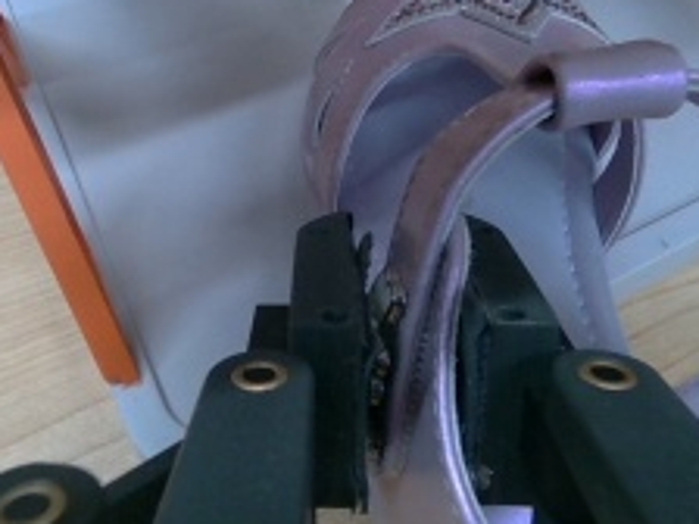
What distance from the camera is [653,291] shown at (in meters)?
0.177

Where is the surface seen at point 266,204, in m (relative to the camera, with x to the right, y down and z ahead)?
(-0.022, -0.016, 0.181)

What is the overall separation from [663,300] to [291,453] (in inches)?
5.64

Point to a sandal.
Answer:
(475, 29)

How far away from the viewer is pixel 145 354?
0.506ft

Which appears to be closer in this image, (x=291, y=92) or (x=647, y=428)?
(x=647, y=428)

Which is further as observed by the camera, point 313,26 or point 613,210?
point 313,26

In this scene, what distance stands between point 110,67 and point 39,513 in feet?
0.601

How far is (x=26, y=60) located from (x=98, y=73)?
24mm

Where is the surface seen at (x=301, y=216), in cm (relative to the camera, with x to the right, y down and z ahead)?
(-1.3, -1.2, 17.9)

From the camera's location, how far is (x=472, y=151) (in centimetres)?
8.1

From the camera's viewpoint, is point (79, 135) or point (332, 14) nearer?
point (79, 135)

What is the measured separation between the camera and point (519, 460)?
0.080 meters

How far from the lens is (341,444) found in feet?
0.260

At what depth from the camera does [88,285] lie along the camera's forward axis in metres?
0.140

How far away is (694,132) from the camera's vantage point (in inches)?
7.84

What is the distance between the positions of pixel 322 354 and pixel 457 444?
0.018 m

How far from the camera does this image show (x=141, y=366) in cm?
15.1
